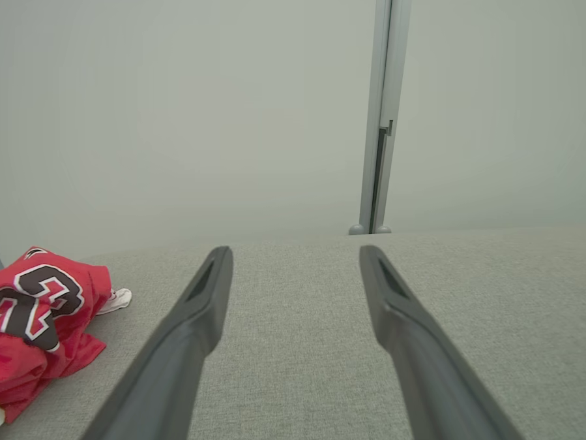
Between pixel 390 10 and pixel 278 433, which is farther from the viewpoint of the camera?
pixel 390 10

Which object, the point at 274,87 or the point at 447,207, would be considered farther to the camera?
the point at 447,207

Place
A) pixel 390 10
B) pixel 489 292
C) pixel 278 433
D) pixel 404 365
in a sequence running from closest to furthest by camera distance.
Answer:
pixel 404 365, pixel 278 433, pixel 489 292, pixel 390 10

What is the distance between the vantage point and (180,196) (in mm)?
789

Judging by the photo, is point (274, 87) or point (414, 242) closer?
point (414, 242)

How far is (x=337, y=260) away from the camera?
43.7 cm

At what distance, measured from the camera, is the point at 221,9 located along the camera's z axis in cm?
63.8

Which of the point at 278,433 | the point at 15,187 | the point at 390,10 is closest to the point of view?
the point at 278,433

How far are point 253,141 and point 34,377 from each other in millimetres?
599

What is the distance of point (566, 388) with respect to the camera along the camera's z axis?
236mm

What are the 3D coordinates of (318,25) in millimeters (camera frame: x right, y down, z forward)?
(52, -394, 654)

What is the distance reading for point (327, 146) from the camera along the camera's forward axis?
0.755 m

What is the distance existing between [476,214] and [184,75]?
77.8 centimetres

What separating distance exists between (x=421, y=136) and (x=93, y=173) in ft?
2.520

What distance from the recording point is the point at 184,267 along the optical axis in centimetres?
43.5

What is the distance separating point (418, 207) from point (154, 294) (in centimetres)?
66.3

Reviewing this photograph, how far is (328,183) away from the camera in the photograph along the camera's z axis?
2.595 feet

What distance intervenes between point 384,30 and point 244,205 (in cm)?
49.6

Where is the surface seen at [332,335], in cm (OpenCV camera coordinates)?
(3.7, 11.0, 29.8)

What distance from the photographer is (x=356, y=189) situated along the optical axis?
802 mm

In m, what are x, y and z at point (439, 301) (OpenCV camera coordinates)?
(0.159, 0.089, 0.337)

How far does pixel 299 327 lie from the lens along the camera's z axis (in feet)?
1.018

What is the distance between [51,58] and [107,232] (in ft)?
1.306
